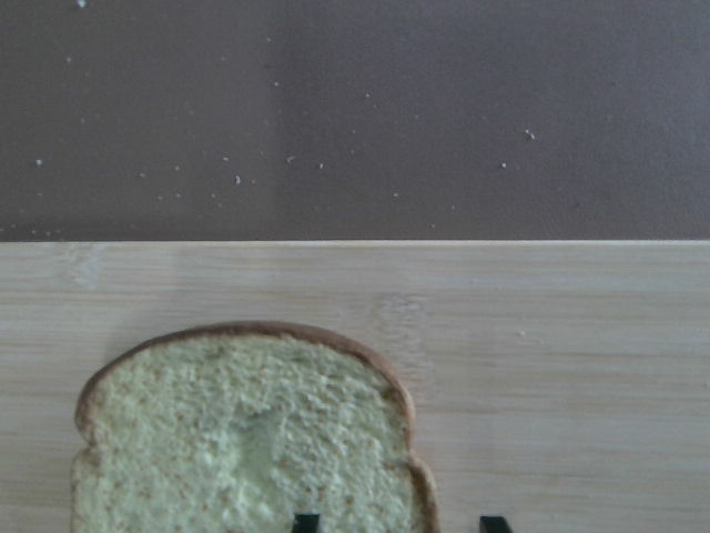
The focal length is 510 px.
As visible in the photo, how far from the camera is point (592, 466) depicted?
16.3 cm

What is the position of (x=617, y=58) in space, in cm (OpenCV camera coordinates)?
(9.0, -7.2, 17.7)

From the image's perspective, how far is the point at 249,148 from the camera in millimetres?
189

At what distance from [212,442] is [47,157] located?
0.420 feet

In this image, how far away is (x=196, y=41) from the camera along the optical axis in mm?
191

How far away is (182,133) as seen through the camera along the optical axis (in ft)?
0.63

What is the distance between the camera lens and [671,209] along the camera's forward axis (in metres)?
0.17

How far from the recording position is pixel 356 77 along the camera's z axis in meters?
0.19

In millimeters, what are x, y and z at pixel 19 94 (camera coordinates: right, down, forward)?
(-130, -66, 198)

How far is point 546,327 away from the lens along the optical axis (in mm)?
164

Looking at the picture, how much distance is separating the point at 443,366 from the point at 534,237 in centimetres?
5.6

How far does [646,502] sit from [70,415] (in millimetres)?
193

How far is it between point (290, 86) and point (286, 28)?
2.1 centimetres

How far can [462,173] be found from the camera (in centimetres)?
18.2

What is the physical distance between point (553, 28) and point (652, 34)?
0.03m

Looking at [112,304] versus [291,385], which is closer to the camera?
[291,385]

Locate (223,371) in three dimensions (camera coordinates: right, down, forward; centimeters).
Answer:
(-4.0, 3.2, 15.3)

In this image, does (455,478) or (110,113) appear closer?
(455,478)

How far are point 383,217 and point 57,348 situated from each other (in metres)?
0.12

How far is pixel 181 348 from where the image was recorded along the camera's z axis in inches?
6.07

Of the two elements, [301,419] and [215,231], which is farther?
[215,231]
